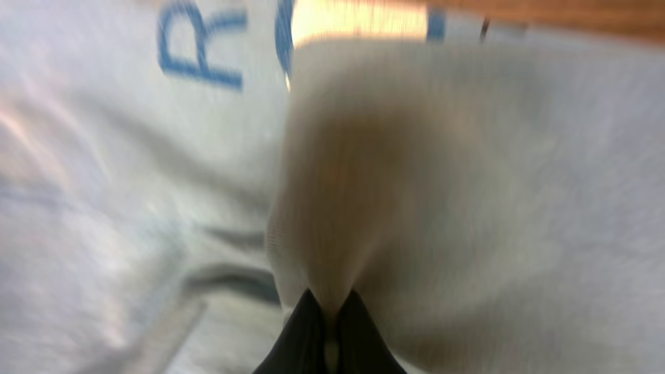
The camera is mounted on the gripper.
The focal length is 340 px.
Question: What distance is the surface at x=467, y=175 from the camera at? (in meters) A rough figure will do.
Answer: 0.12 meters.

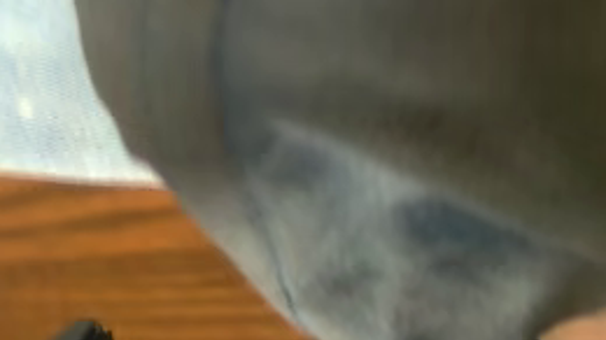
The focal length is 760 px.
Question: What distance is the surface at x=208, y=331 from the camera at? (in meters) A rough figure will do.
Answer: 0.18 meters.

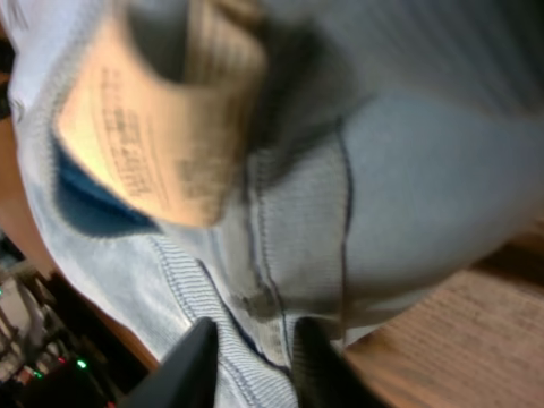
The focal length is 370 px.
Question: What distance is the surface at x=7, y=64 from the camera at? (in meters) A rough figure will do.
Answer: 0.15 meters.

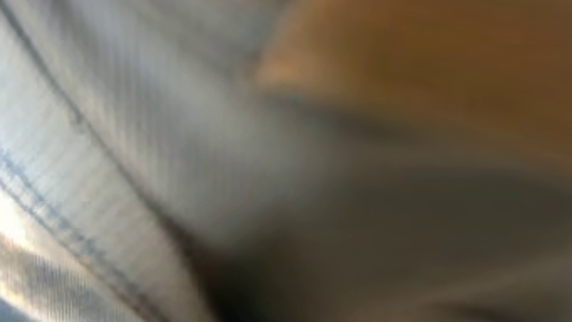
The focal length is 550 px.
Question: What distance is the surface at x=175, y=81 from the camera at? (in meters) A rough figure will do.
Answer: 0.09 meters.

